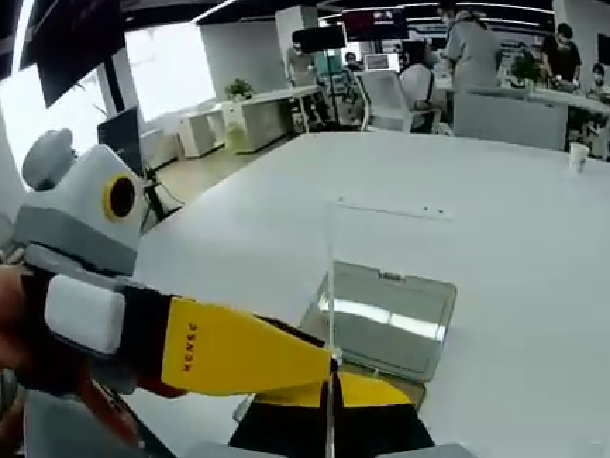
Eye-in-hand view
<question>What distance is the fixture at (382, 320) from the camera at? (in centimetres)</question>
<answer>31.9 centimetres</answer>
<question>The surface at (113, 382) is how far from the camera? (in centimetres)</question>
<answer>8.4 centimetres</answer>
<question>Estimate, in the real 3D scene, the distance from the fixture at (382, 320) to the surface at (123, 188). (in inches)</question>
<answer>11.4 inches</answer>
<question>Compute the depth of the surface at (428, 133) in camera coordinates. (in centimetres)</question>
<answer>212.3 centimetres</answer>
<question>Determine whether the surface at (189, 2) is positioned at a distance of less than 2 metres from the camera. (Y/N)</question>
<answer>N</answer>
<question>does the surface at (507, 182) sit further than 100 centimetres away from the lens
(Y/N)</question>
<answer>N</answer>
